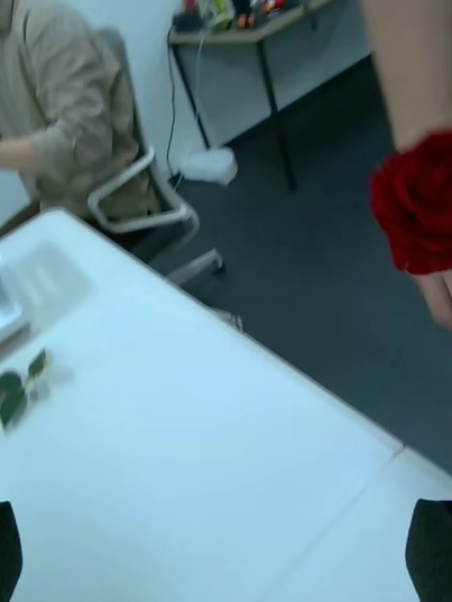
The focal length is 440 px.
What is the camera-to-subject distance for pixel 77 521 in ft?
1.349

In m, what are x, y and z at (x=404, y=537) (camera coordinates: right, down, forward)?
(0.129, 0.172, 0.326)

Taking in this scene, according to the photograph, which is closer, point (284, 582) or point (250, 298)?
point (284, 582)

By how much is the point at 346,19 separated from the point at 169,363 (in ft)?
9.245

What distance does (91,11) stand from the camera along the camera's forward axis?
192.0 cm

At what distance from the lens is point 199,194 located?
2.400 metres

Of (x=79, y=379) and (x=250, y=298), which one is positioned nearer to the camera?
(x=79, y=379)

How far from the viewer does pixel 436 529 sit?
97 millimetres

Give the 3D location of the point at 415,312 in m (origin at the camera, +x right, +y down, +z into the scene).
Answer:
(0.589, 0.035, 1.400)

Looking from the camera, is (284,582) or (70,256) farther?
(70,256)

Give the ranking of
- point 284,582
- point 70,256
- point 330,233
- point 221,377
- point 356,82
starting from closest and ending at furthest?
point 284,582
point 221,377
point 70,256
point 330,233
point 356,82

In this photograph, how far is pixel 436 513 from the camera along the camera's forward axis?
98mm

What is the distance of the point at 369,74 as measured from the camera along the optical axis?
285.7 cm

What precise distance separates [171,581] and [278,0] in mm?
1934

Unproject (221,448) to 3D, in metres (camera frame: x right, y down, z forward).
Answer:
(-0.005, 0.141, 0.422)

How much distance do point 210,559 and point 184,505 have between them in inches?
2.09

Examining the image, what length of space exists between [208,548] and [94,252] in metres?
0.554

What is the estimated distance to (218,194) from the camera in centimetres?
233.4

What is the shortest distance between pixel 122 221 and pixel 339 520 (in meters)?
1.088

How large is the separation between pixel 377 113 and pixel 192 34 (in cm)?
109.7

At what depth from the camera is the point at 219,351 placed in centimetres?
51.4

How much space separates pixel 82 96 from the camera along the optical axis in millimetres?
961

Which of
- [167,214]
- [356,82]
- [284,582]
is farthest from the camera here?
[356,82]
